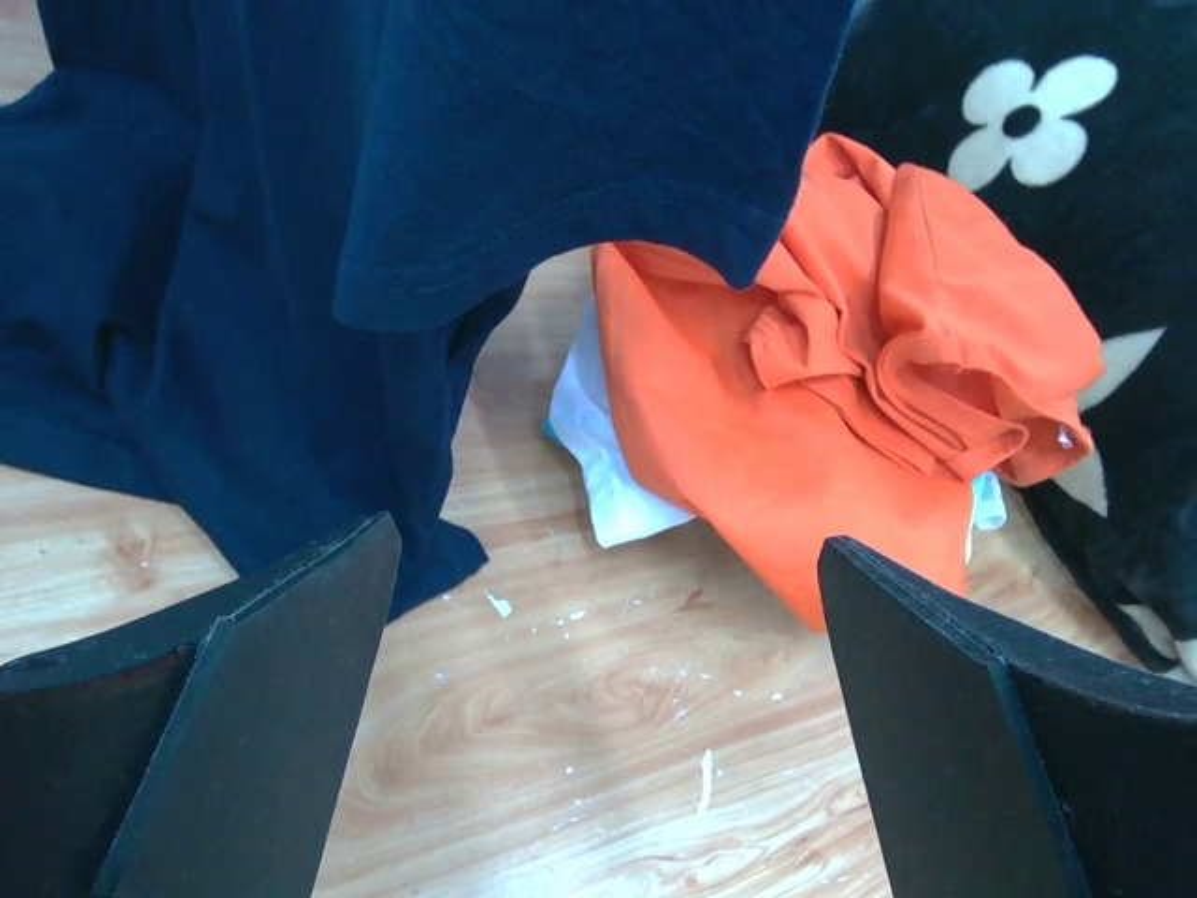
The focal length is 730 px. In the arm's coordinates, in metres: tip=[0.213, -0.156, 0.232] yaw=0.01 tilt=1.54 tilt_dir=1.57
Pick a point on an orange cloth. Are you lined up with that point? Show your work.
Orange cloth: pixel (904, 356)
Where the gripper would land, going straight down: (408, 790)
Gap right in the picture ≈ 0.180 m
Gap up in the picture ≈ 0.186 m
Picture right, in the arm's axes = (cos(yaw), sin(yaw)) = (cos(0.01), sin(0.01)) = (1.000, 0.010)
Picture up, in the arm's axes = (-sin(yaw), cos(yaw)) = (-0.010, 1.000)
Move = gap right × picture right + gap up × picture up = 0.180 × (1.000, 0.010) + 0.186 × (-0.010, 1.000) = (0.178, 0.188) m
Target = tip + move = (0.213, -0.156) + (0.178, 0.188) = (0.391, 0.032) m
Length of the move = √(0.178² + 0.188²) = 0.259 m
Lined up (within 0.02 m)? 0.259 ≥ 0.02, so no
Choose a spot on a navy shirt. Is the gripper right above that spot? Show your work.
Navy shirt: pixel (197, 130)
Where the gripper would land, going straight down: (408, 790)
Gap right in the picture ≈ -0.168 m
Gap up in the picture ≈ 0.253 m
Picture right, in the arm's axes = (cos(yaw), sin(yaw)) = (cos(0.01), sin(0.01)) = (1.000, 0.010)
Picture up, in the arm's axes = (-sin(yaw), cos(yaw)) = (-0.010, 1.000)
Move = gap right × picture right + gap up × picture up = -0.168 × (1.000, 0.010) + 0.253 × (-0.010, 1.000) = (-0.171, 0.251) m
Target = tip + move = (0.213, -0.156) + (-0.171, 0.251) = (0.042, 0.095) m
Length of the move = √((-0.171)² + 0.251²) = 0.304 m
Lined up (within 0.02 m)? 0.304 ≥ 0.02, so no
